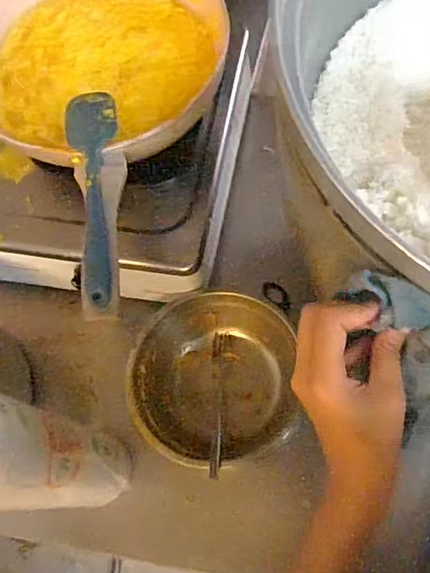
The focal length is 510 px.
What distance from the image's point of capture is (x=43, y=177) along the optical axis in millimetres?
674

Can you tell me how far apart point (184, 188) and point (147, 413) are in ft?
0.901

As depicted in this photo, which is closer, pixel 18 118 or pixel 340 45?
pixel 340 45

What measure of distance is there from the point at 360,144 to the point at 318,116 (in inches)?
1.98

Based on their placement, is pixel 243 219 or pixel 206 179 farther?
pixel 243 219

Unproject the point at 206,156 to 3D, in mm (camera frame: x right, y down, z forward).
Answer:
(-7, -155, 643)

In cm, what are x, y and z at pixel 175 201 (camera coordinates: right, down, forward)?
(-4.3, -10.0, 63.8)

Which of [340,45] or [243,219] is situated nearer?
[340,45]

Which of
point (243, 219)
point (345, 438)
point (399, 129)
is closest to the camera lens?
point (345, 438)

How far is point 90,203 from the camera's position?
20.13 inches

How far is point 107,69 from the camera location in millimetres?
656

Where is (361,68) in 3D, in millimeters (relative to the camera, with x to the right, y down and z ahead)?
(135, -196, 465)

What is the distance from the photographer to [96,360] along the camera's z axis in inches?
27.78

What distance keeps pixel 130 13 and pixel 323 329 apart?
0.535m

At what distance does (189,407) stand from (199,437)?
40mm

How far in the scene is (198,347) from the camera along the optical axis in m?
0.660

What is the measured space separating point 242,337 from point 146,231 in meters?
0.186

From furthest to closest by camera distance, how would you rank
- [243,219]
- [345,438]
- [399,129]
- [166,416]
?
[243,219] → [166,416] → [399,129] → [345,438]

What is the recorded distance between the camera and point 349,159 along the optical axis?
17.08 inches

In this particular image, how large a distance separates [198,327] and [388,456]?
15.10 inches

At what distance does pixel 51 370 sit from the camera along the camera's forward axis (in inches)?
26.89

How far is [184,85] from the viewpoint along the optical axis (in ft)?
2.053

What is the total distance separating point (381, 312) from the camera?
28.8 cm
